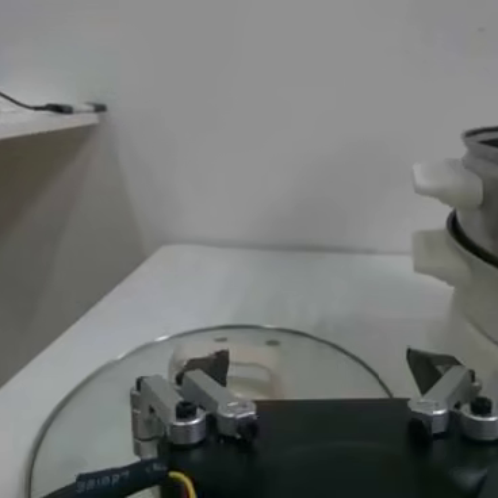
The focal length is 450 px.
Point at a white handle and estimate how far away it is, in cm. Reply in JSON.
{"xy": [444, 180], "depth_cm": 31.0}
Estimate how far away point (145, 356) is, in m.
0.441
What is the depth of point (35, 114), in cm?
57.9
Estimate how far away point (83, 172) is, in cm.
72.5
